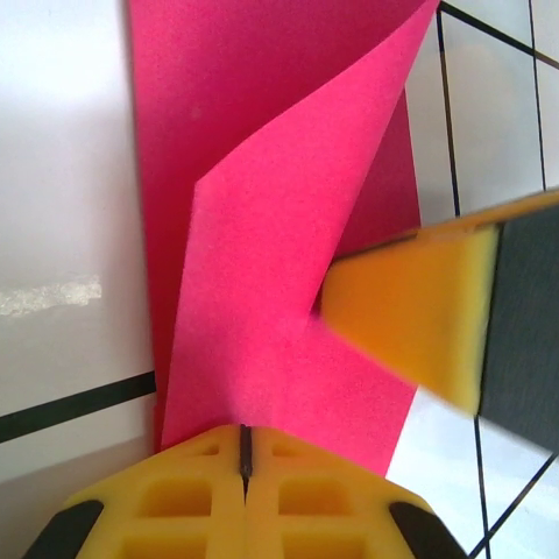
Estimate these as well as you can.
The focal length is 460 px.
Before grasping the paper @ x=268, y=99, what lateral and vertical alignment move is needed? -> Right 0.2 inches, up 2.5 inches
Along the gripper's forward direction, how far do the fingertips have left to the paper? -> ~1.7 inches
